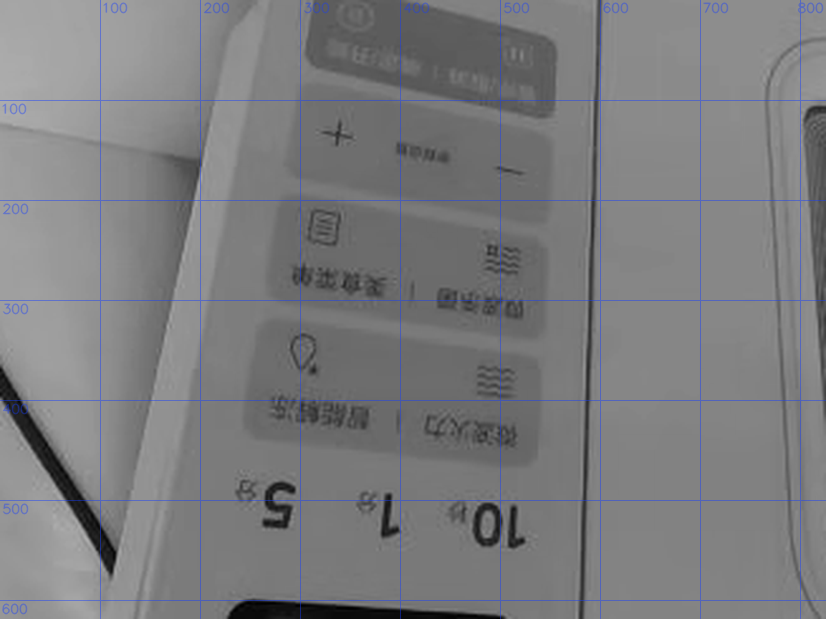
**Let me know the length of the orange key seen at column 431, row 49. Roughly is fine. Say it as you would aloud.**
Six centimetres.

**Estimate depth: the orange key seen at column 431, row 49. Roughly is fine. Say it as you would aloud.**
Twenty-three centimetres.

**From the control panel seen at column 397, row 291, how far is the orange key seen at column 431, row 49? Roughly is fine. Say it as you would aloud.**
Six centimetres.

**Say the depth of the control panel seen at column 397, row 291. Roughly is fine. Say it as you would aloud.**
Twenty centimetres.

